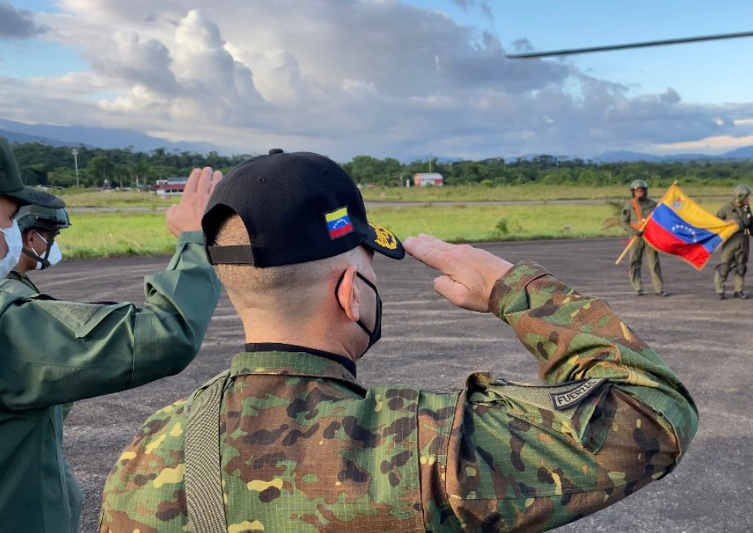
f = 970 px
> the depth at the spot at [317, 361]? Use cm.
The camera is 308.4 centimeters from the spot at [317, 361].
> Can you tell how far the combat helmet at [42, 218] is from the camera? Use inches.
Estimated at 169.0 inches.
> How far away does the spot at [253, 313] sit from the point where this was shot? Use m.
I'd estimate 3.125 meters.
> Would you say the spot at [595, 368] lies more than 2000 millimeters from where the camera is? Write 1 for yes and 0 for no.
1
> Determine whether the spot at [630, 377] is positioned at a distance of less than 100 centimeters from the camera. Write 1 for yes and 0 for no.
0
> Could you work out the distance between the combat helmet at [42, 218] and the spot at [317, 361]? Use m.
Estimated: 1.844 meters.
